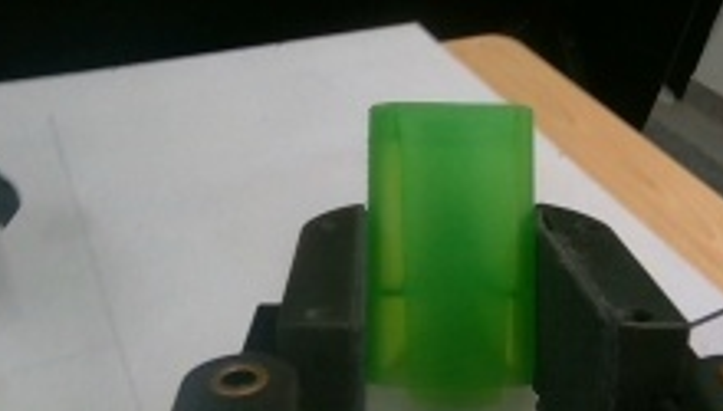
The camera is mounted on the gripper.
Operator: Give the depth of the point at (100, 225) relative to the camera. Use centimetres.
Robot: 38.5 cm.
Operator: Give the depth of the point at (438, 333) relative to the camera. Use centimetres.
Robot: 9.4 cm.
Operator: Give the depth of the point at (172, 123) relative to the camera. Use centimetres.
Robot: 46.5 cm.
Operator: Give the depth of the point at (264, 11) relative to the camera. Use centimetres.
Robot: 112.1 cm.
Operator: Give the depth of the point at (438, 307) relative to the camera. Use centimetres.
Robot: 9.5 cm.
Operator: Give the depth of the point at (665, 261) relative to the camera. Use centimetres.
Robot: 39.7 cm.
